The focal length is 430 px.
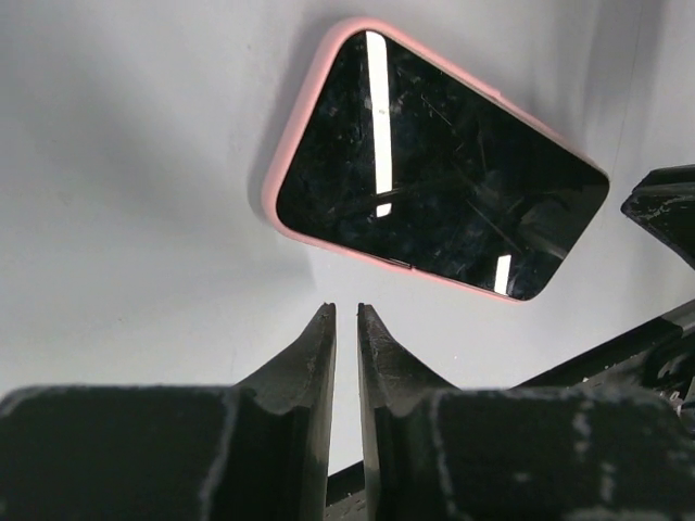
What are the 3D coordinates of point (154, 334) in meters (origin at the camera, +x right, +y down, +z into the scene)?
(-0.071, 0.028, 0.152)

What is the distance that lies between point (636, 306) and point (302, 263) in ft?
0.791

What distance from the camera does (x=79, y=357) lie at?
0.144 meters

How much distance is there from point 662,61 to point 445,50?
12.2cm

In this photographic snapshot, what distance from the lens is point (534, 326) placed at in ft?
0.789

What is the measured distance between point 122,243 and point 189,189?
28mm

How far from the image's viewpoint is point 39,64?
0.109 metres

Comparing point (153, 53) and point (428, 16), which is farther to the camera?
point (428, 16)

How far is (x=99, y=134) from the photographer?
0.395 ft

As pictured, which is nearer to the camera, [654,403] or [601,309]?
[654,403]

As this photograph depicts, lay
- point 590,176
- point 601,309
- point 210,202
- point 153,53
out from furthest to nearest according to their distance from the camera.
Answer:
point 601,309, point 590,176, point 210,202, point 153,53

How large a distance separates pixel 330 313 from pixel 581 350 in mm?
215

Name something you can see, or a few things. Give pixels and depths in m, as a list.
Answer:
- pink case [291, 152]: 0.135 m

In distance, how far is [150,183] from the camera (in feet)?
0.430

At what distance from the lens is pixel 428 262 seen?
0.577ft

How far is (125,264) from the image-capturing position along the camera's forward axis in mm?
138

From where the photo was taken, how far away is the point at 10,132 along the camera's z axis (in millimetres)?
112

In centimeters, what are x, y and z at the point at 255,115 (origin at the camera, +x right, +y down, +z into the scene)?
(-3.0, -4.6, 13.5)
